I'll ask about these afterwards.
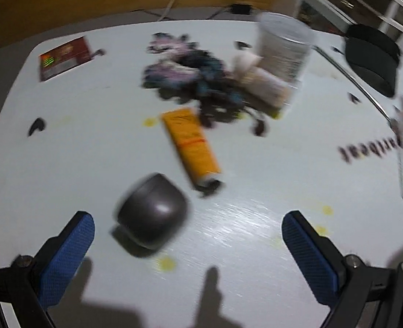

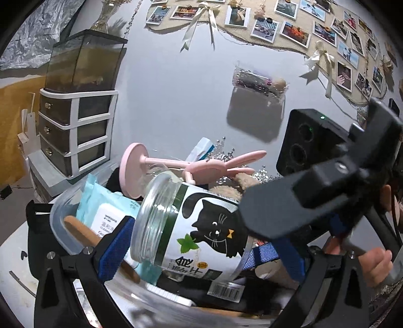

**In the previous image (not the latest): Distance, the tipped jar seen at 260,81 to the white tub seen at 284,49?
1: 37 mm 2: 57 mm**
2

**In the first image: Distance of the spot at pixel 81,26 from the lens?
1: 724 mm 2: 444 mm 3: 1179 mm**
1

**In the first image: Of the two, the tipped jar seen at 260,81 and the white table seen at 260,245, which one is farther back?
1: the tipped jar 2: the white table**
1

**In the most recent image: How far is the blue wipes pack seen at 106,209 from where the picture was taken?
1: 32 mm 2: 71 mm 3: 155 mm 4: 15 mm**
3

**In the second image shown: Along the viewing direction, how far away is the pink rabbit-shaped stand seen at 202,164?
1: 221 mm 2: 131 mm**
1

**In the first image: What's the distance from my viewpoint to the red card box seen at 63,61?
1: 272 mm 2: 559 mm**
1

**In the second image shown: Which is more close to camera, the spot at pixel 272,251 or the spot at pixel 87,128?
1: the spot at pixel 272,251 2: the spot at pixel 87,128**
1

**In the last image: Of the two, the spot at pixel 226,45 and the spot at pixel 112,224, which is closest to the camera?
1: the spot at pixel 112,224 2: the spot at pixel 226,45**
1

